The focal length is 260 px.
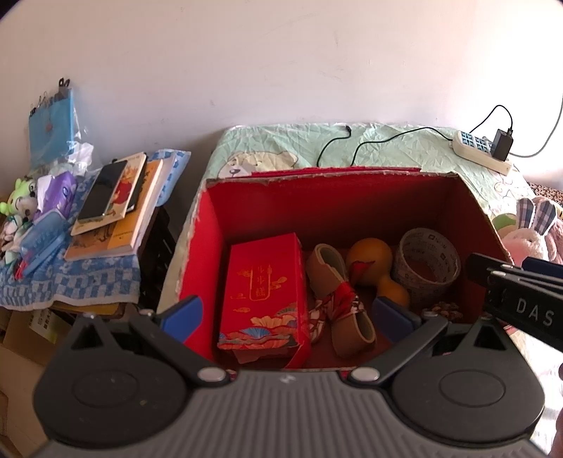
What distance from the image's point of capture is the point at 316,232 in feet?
1.029

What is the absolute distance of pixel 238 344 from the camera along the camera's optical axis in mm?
225

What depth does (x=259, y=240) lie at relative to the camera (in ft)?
0.974

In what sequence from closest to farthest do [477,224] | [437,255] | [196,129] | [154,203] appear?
[477,224] → [437,255] → [154,203] → [196,129]

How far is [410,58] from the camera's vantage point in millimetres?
421

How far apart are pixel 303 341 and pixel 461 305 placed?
0.193 metres

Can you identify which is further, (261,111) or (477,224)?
(261,111)

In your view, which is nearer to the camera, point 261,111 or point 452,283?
point 452,283

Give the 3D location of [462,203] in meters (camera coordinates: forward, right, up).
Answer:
(0.249, 0.196, 0.037)

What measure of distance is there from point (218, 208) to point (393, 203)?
0.648ft

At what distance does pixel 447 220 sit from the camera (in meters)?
0.283

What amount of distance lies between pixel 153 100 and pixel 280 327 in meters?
0.575

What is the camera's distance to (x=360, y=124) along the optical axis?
54.9cm

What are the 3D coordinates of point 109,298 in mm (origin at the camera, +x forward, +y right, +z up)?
(322, -273, -94)

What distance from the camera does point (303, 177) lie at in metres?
0.252

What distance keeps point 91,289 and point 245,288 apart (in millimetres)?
283

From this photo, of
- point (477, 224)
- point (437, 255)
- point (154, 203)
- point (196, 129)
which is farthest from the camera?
point (196, 129)

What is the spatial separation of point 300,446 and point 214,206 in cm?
26.0

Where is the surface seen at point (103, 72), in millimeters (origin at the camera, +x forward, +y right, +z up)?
(408, -443, 390)

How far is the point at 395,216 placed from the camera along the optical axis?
0.300 metres

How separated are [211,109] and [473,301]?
605 millimetres

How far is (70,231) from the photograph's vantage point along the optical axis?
1.248 feet
